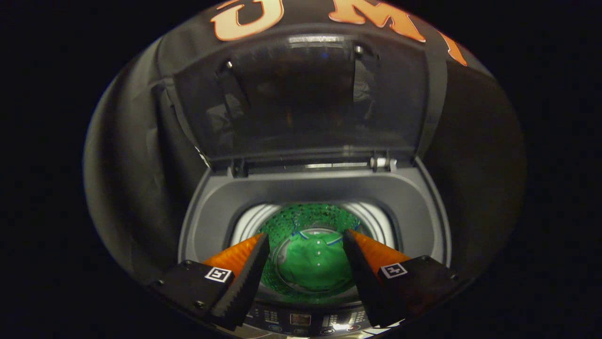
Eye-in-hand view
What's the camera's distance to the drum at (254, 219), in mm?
236 mm
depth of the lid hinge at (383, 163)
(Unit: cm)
18.9 cm
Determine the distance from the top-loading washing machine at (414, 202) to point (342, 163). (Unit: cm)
12.0 cm
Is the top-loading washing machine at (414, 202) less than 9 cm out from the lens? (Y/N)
N
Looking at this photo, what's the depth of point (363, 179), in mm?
196 mm
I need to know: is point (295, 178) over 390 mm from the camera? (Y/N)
N
